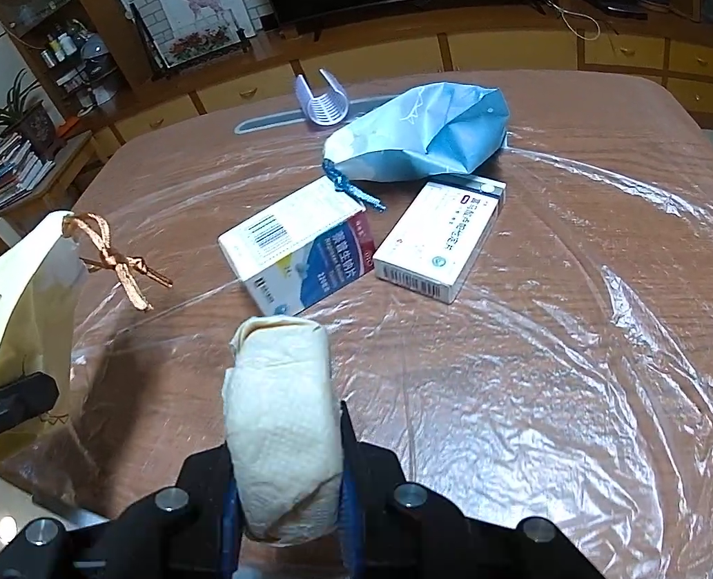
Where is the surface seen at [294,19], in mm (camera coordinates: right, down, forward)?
(-214, -1137, 1508)

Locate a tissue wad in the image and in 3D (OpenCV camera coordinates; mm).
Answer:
(284,426), at (-14, 27, 81)

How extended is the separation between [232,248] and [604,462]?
0.730ft

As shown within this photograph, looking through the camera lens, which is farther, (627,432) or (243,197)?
(243,197)

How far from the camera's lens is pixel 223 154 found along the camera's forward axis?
0.398 m

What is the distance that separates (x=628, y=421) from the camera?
0.165 meters

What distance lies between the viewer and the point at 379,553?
0.066 meters

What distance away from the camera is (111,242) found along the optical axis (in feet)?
1.150

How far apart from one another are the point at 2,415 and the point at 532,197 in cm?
32.0

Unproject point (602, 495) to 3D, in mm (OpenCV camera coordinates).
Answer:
(113, 87, 148)

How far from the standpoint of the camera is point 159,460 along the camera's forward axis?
0.203 m

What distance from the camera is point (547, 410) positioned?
0.592ft

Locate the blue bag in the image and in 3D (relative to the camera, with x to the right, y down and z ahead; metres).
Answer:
(422, 143), at (0.044, -0.093, 0.259)

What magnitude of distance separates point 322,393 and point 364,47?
5.487 ft

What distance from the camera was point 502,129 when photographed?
0.244 m

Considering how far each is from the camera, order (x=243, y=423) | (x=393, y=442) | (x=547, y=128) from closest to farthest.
(x=243, y=423) < (x=393, y=442) < (x=547, y=128)

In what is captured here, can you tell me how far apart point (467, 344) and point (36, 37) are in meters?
2.599

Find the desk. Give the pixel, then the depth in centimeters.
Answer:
[588, 336], 19.8 centimeters

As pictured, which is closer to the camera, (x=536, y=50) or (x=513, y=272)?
(x=513, y=272)

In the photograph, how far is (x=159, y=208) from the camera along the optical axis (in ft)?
1.196
